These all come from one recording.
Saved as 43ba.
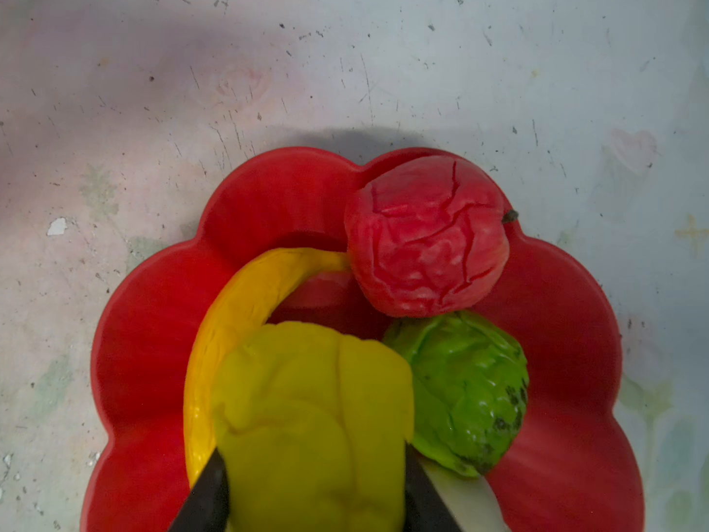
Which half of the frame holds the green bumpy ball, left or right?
Right.
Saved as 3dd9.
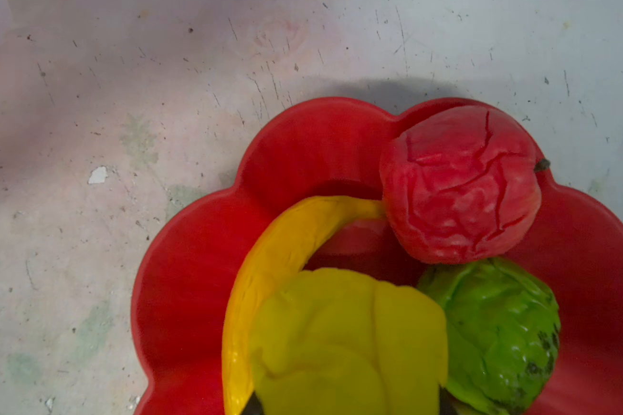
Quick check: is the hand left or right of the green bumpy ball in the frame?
Left.
